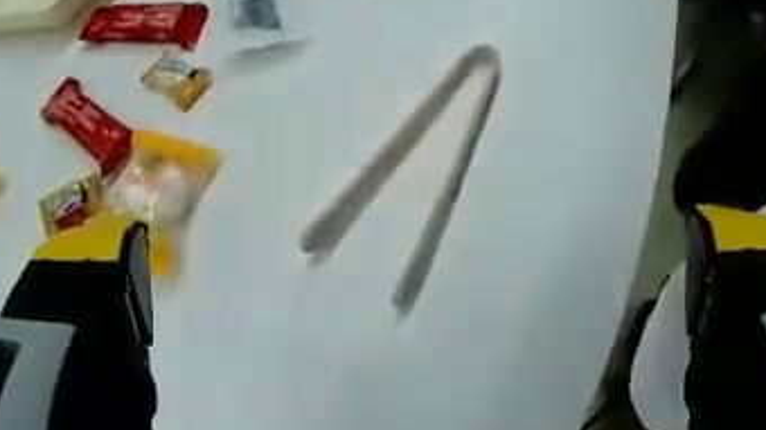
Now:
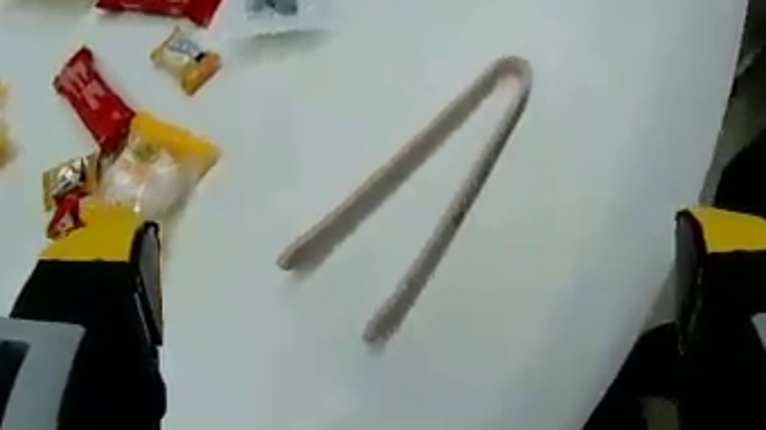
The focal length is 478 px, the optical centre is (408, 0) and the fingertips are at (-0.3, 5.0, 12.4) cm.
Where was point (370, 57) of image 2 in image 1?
[353, 60]
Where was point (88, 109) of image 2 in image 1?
[85, 131]
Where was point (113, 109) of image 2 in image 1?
[110, 129]
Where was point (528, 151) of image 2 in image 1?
[507, 127]
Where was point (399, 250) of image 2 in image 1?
[408, 225]
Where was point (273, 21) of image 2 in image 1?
[259, 37]
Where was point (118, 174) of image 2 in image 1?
[128, 187]
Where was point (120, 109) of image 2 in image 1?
[117, 128]
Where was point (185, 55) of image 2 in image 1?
[178, 73]
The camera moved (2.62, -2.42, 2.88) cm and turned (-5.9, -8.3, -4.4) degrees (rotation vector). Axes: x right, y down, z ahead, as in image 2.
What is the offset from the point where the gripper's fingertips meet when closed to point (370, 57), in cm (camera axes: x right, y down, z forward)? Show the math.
In image 1: (353, 60)
Lens distortion: small
Corrected for the turn = (353, 60) rotated by (5.9, 8.3, 4.4) degrees = (420, 9)
Parallax in x = 420 − 370 = 50 px
Pixels from centre = 420 − 408 = 12 px
Depth = (focal length × move right − pixels from centre × move ahead) / parallax = (478 × 2.62 − 12 × 2.88) / 50 = (1252.36 − 34.56) / 50 = 1217.8 / 50 = 24.4 cm
Right of the camera = (x − centre x) × depth / focal length = (370 − 408) × 24.4 / 478 = -1.9 cm
Down from the camera = (y − centre y) × depth / focal length = (57 − 0) × 24.4 / 478 = 2.9 cm
Offset = (right, down, depth) − fingertips = (-1.9, 2.9, 24.4) − (-0.3, 5.0, 12.4) = (-1.6, -2.1, 12.0) cm
Would the fingertips close on that exact spot? no
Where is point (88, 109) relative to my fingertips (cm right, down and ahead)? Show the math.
In image 1: (85, 131)
Lens distortion: large, but it mostly cancels out here
Corrected for the turn = (85, 131) rotated by (5.9, 8.3, 4.4) degrees = (176, 51)
Parallax in x = 176 − 88 = 88 px
Pixels from centre = 176 − 408 = -232 px
Depth = (focal length × move right − pixels from centre × move ahead) / parallax = (478 × 2.62 − (-232) × 2.88) / 88 = (1252.36 − (-668.16)) / 88 = 1920.52 / 88 = 21.8 cm
Right of the camera ≈ -17.9 cm
Down from the camera ≈ 6.1 cm
Offset = (right, down, depth) − fingertips = (-17.9, 6.1, 21.8) − (-0.3, 5.0, 12.4) = (-17.6, 1.1, 9.4) cm
Would the fingertips close on that exact spot? no
